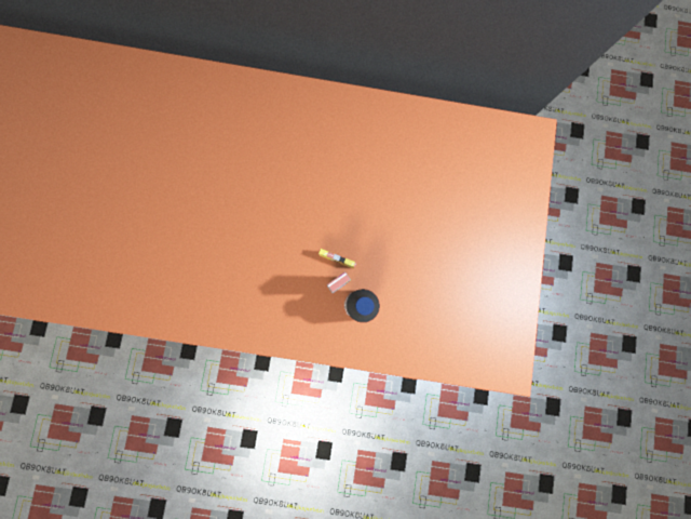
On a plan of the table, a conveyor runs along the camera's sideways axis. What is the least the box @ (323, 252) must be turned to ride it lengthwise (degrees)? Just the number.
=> 21
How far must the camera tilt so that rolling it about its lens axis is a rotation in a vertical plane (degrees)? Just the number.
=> 83
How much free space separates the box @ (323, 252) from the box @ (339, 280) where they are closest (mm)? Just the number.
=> 23
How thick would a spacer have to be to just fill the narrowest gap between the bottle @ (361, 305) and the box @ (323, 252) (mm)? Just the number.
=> 45
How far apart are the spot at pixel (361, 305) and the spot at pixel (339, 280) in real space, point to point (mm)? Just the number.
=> 56
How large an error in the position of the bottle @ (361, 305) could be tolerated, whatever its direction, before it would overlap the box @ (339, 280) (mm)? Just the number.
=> 20
